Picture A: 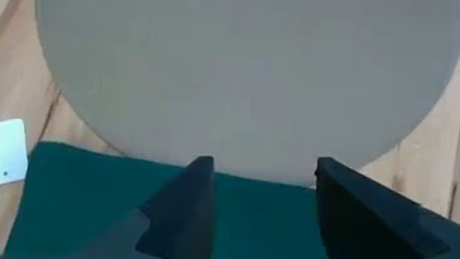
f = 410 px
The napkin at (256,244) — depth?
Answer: 0.296 m
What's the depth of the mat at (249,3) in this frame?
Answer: 0.352 m
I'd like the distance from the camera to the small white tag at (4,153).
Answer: 0.322 m
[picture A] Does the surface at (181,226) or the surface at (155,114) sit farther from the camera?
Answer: The surface at (155,114)
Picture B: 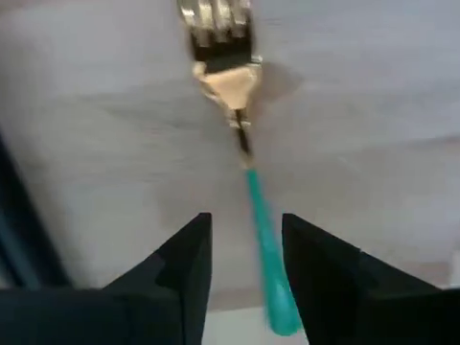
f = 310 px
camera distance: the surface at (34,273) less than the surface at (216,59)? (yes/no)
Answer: No
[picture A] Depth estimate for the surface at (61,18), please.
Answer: 0.350 m
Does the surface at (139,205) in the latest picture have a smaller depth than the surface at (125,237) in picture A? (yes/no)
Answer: No
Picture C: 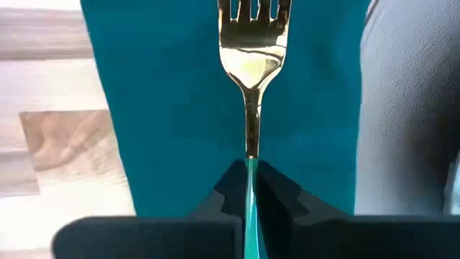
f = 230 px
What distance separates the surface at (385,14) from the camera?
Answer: 0.113 m
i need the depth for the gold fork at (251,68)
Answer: 0.095 m
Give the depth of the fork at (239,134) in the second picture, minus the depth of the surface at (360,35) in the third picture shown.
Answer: 0.038 m
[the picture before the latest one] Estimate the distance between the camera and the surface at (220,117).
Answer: 0.140 m
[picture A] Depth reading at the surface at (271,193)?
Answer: 0.301 m
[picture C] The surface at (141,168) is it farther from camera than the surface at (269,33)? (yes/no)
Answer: Yes
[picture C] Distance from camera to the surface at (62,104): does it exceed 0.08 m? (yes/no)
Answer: Yes
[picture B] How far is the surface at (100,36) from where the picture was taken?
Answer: 0.125 m
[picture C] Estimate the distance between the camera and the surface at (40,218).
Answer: 0.124 m
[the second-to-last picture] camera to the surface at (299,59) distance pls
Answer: 0.130 m
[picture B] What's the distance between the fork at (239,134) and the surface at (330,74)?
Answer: 0.046 m
